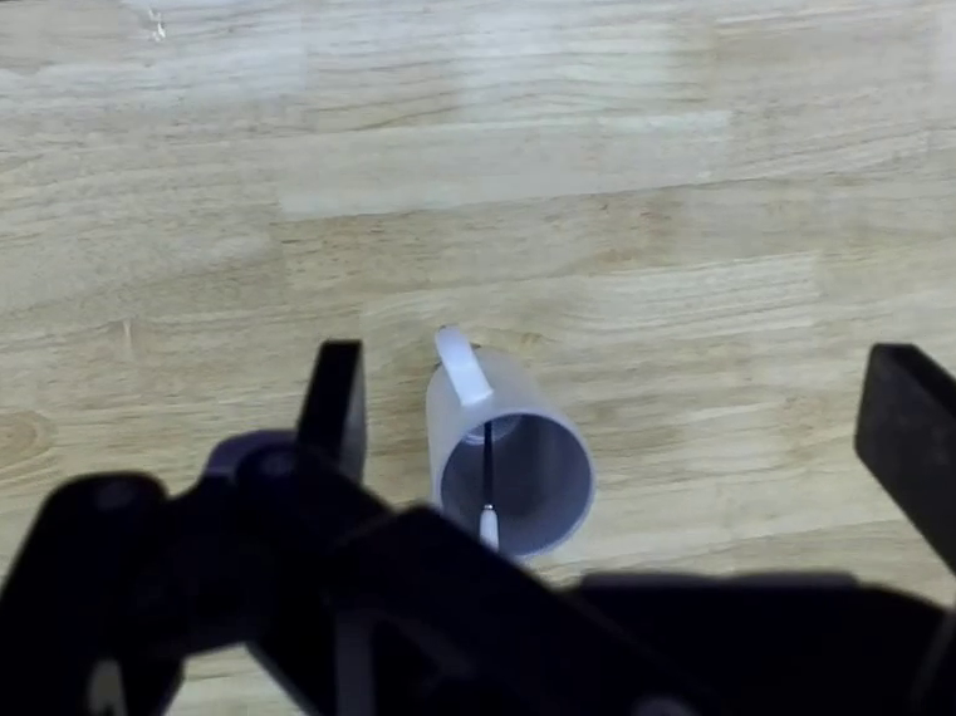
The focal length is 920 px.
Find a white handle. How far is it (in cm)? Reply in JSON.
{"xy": [459, 362], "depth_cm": 47.9}
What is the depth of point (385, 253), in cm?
56.6
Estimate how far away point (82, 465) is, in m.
0.57
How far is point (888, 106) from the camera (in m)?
0.58
